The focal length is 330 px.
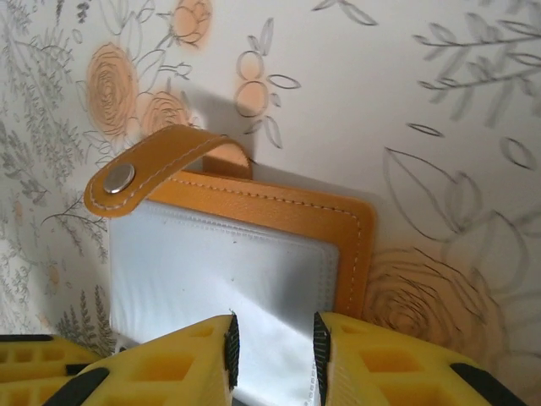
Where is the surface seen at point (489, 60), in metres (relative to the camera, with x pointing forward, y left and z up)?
(0.068, -0.045, 0.030)

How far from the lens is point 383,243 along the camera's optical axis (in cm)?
8.6

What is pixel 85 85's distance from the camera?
0.156 meters

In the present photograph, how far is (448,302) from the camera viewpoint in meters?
0.079

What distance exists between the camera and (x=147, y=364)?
0.219 feet

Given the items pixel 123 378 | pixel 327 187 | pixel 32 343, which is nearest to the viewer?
pixel 123 378

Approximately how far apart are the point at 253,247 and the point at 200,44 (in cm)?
7.1

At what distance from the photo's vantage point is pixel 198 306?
121 millimetres

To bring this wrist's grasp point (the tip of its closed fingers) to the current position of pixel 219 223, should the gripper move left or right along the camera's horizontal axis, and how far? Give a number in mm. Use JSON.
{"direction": "left", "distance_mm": 19}

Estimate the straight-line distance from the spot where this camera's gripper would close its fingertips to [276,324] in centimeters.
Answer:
1.1

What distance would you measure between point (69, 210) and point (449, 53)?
7.55 inches

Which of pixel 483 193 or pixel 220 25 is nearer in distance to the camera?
pixel 483 193

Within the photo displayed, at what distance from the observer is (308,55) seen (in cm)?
9.1

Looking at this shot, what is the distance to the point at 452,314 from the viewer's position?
0.259 ft

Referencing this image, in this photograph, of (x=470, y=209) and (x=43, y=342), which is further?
(x=43, y=342)

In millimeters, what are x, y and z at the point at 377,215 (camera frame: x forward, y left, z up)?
(86, -27, -3)

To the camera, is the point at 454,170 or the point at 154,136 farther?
the point at 154,136

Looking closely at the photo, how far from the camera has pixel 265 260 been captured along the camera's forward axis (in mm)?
102

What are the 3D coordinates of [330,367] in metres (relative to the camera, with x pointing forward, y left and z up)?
(0.073, -0.013, -0.037)

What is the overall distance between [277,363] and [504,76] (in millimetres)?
98

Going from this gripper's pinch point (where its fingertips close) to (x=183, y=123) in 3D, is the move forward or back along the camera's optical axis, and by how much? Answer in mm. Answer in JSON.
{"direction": "forward", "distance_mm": 29}

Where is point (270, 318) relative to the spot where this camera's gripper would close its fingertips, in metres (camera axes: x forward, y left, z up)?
(0.011, 0.002, -0.001)

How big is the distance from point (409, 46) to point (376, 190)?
3.5 cm

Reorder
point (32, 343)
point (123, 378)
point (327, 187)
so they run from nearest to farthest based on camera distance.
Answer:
point (123, 378), point (327, 187), point (32, 343)

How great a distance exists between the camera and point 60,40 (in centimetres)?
16.4

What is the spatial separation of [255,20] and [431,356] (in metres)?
0.099

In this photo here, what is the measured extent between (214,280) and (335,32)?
0.085m
